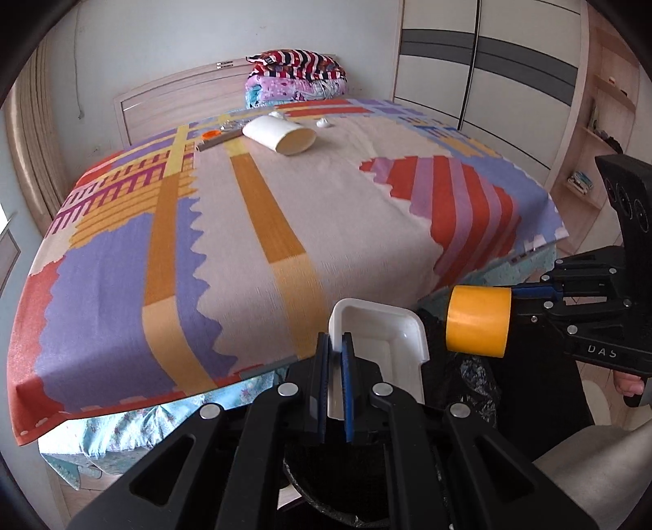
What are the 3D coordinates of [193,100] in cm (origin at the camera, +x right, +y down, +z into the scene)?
(-104.6, -134.0, 130.3)

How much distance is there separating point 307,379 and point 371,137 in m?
0.345

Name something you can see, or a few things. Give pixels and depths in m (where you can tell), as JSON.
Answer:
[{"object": "white paper cup", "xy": [281, 137], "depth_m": 0.241}, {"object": "colourful patterned cover", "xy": [245, 228], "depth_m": 0.177}, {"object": "white plastic tray", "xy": [391, 334], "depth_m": 0.146}, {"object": "wardrobe", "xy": [481, 69]}]

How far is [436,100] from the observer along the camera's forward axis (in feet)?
5.209

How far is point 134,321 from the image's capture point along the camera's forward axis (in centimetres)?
12.0

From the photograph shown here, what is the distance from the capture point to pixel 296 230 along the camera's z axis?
0.582 feet

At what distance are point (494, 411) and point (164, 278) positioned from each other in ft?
1.075

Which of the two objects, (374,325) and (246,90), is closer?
(374,325)

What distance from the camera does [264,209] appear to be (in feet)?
0.635

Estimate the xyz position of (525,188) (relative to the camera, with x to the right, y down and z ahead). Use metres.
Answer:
(0.300, -0.141, 0.285)

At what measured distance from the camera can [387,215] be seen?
196mm

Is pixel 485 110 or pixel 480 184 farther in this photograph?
pixel 485 110

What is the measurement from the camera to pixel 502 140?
126.9cm

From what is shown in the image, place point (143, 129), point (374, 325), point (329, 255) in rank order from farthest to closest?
point (143, 129) → point (329, 255) → point (374, 325)

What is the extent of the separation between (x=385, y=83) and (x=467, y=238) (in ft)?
8.251

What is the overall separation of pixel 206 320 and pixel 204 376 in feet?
0.147

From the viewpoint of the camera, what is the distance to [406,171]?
0.256 meters

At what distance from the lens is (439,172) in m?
0.266
